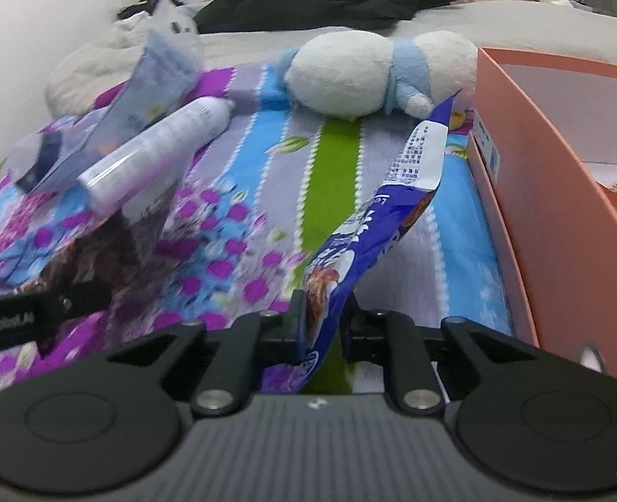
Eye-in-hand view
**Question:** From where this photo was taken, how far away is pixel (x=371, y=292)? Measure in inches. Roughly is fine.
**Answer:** 9

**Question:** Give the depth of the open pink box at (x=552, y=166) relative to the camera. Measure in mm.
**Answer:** 137

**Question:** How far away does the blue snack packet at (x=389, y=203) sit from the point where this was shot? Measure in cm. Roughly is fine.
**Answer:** 12

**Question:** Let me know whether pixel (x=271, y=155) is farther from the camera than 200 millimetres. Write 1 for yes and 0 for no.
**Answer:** 1

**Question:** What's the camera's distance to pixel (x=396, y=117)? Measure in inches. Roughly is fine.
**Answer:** 15

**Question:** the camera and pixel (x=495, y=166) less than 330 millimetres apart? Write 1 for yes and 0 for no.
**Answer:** 1

